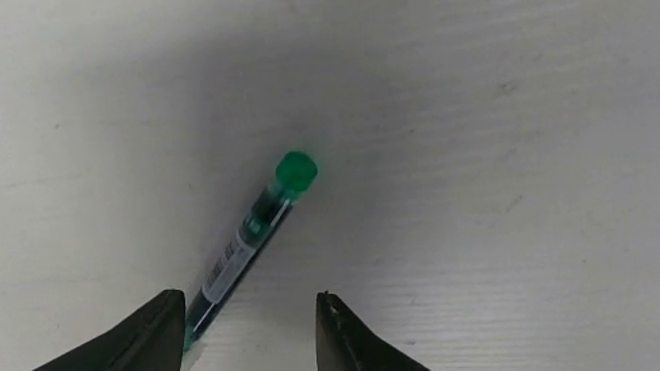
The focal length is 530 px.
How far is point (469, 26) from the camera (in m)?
0.11
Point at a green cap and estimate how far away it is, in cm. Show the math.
Pixel: (296, 171)
Endpoints: (281, 187), (310, 158)
Apparent size = √((310 - 281)² + (187 - 158)²) = 41 px
Real size ≈ 1.0 cm
Distance = focal length × real size / apparent size = 530 × 1.0 / 41 = 12.9 cm
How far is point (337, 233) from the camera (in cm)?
15.4
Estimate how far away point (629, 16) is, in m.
0.10
